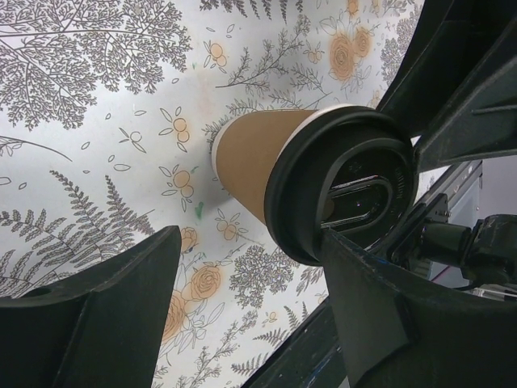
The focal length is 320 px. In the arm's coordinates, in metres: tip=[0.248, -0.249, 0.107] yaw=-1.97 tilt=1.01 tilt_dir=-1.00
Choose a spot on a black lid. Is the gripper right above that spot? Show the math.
Black lid: pixel (354, 165)
Going straight down, the gripper lands at: (163, 213)
Offset right in the image: about 0.037 m
Offset up in the image: about 0.033 m
Image right, in the arm's axes = (cos(yaw), sin(yaw)) = (cos(-1.97), sin(-1.97)) = (-0.389, -0.921)
Image up, in the arm's axes = (-sin(yaw), cos(yaw)) = (0.921, -0.389)
Move = offset right * image right + offset up * image up = 0.037 * (-0.389, -0.921) + 0.033 * (0.921, -0.389) = (0.016, -0.047) m
Target = tip + move = (0.248, -0.249) + (0.016, -0.047) = (0.264, -0.296) m
Length of the move = sqrt(0.016^2 + (-0.047)^2) = 0.050 m
Lined up (within 0.02 m)? 0.050 >= 0.02, so no
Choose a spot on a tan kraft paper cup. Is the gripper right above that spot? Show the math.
Tan kraft paper cup: pixel (248, 145)
Going straight down, the gripper lands at: (163, 213)
Offset right in the image: about 0.024 m
Offset up in the image: about 0.044 m
Image right, in the arm's axes = (cos(yaw), sin(yaw)) = (cos(-1.97), sin(-1.97)) = (-0.389, -0.921)
Image up, in the arm's axes = (-sin(yaw), cos(yaw)) = (0.921, -0.389)
Move = offset right * image right + offset up * image up = 0.024 * (-0.389, -0.921) + 0.044 * (0.921, -0.389) = (0.031, -0.039) m
Target = tip + move = (0.248, -0.249) + (0.031, -0.039) = (0.279, -0.288) m
Length of the move = sqrt(0.031^2 + (-0.039)^2) = 0.050 m
Lined up (within 0.02 m)? 0.050 >= 0.02, so no
